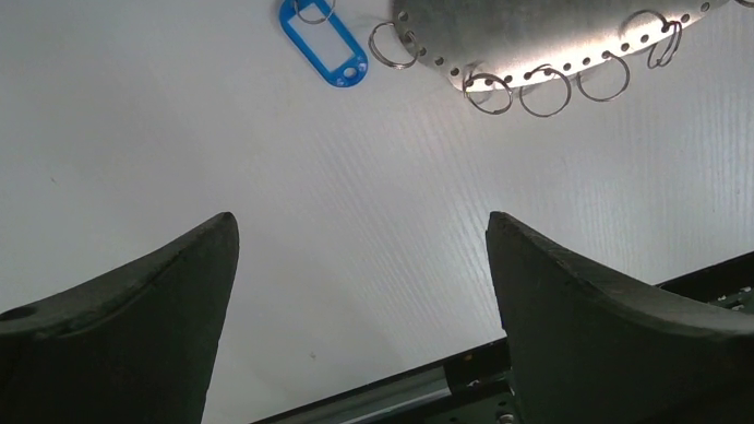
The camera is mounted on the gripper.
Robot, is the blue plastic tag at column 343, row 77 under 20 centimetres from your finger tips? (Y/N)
Y
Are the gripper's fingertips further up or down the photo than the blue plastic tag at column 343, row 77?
down
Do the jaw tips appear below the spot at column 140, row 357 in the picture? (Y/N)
N
